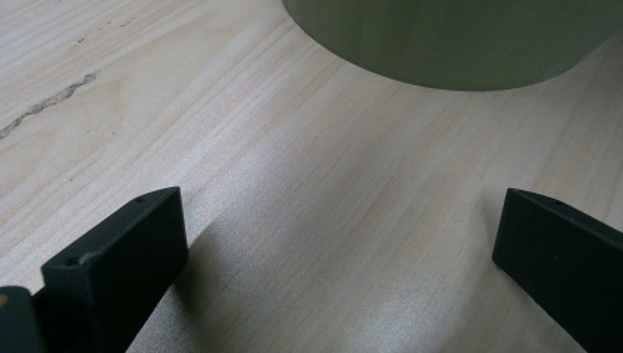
pixel of the green container: 457,36
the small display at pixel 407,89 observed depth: Not in view.
